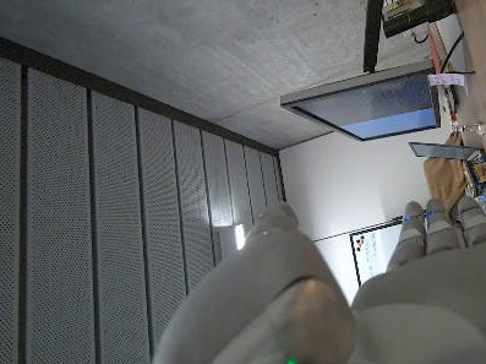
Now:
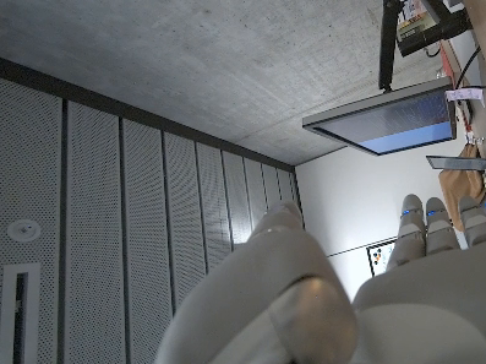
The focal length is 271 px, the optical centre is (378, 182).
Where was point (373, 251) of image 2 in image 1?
[356, 238]
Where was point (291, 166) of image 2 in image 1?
[275, 149]
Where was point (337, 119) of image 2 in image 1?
[317, 99]
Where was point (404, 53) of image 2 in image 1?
[388, 34]
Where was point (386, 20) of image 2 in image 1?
out of view
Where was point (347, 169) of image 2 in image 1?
[332, 155]
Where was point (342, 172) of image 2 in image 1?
[327, 157]
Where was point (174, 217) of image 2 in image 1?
[148, 197]
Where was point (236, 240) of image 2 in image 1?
[216, 223]
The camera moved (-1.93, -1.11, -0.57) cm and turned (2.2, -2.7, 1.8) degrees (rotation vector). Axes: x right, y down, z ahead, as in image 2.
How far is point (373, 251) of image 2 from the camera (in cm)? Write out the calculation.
Same point in image 1: (356, 238)
Lens distortion: small, but non-square pixels can throw off triangulation
Depth ≈ 225.3 cm
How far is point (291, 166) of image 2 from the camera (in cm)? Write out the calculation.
Same point in image 1: (275, 149)
Lens distortion: small
Corrected for the turn = (275, 149) rotated by (-2.2, 2.7, -1.8) degrees = (289, 163)
Disparity in y = 163 − 166 = -3 px, too small to triangulate
Depth ≈ 264.1 cm
